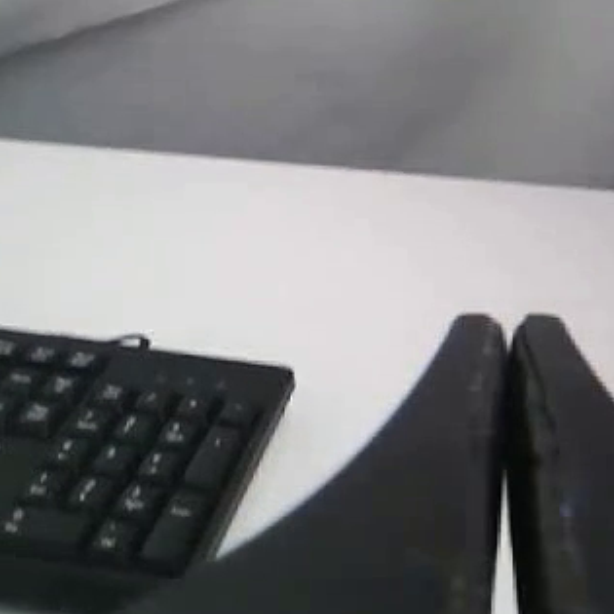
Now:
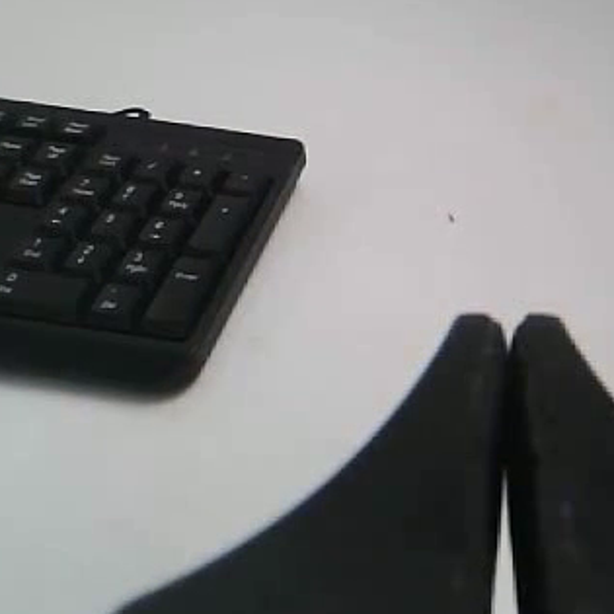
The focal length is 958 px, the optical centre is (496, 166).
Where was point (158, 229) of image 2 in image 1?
[156, 462]
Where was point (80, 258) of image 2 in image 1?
[82, 494]
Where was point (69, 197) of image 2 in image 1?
[73, 431]
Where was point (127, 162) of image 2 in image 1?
[128, 394]
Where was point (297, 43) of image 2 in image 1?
[290, 260]
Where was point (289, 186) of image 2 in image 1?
[278, 415]
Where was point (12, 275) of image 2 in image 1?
[19, 513]
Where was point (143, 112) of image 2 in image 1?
[143, 339]
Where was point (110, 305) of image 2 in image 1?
[108, 542]
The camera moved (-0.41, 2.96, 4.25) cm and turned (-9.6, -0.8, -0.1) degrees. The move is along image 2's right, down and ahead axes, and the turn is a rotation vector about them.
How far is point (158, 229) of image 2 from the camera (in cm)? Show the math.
Same point in image 1: (156, 462)
Lens distortion: small
With the camera's turn undone = (156, 462) rotated by (9.6, 0.8, 0.1) degrees = (183, 292)
Parallax in y = 292 - 229 = 63 px
Pixels from centre = 292 - 166 = 126 px
Depth = (focal length × move down - pixels from centre × move ahead) / parallax = (958 × 2.96 - 126 × 4.25) / 63 = (2835.68 - 535.5) / 63 = 2300.18 / 63 = 36.5 cm
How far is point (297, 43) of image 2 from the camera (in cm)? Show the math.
Same point in image 1: (290, 260)
Lens distortion: small
With the camera's turn undone = (290, 260) rotated by (9.6, 0.8, 0.1) degrees = (304, 99)
Parallax in y = 99 - 43 = 56 px
Pixels from centre = 99 - 166 = -67 px
Depth = (focal length × move down - pixels from centre × move ahead) / parallax = (958 × 2.96 - (-67) × 4.25) / 56 = (2835.68 - (-284.75)) / 56 = 3120.43 / 56 = 55.7 cm
